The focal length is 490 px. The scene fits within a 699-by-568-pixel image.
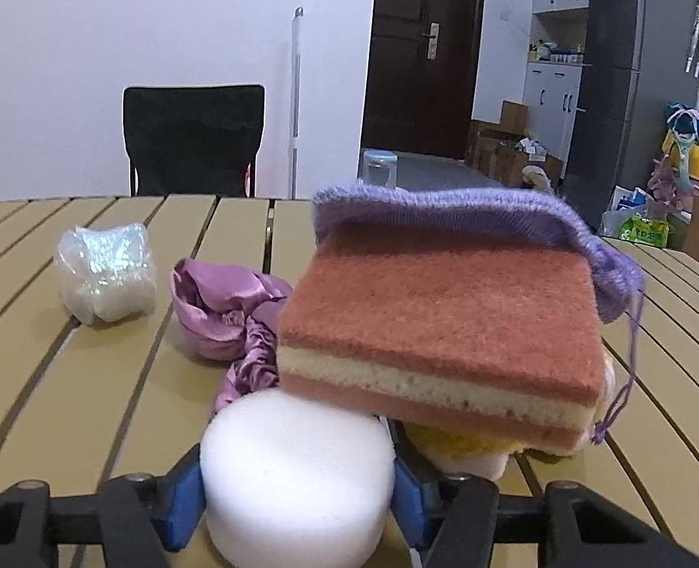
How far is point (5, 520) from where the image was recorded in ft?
0.226

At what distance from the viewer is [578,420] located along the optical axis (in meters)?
0.125

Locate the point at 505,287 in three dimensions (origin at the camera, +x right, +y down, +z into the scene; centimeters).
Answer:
(4.9, 0.0, 15.0)

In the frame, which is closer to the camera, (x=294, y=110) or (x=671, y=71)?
(x=294, y=110)

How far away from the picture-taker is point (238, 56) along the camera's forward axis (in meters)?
1.473

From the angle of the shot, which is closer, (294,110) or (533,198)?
(533,198)

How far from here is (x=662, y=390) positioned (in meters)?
0.266

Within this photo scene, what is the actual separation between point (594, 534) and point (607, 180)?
107.71 inches

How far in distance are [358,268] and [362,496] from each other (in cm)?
7.4

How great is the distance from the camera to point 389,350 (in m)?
0.135

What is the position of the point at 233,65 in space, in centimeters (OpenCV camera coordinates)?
(-36.6, -73.3, 148.4)

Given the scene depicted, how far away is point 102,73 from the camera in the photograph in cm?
141.5

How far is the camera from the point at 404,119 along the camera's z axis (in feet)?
12.475

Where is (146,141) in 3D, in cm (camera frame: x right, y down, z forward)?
(-49.0, -36.4, 110.5)

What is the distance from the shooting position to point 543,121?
3471mm

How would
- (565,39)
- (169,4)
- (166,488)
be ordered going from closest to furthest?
(166,488) → (169,4) → (565,39)

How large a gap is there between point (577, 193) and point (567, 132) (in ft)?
2.346

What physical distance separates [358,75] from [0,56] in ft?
4.236

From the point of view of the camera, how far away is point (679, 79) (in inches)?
81.90

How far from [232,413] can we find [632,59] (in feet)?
9.006

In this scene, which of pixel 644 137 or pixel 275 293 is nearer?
pixel 275 293

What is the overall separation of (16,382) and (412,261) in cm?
20.1

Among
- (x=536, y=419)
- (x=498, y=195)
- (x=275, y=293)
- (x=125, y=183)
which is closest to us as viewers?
(x=536, y=419)
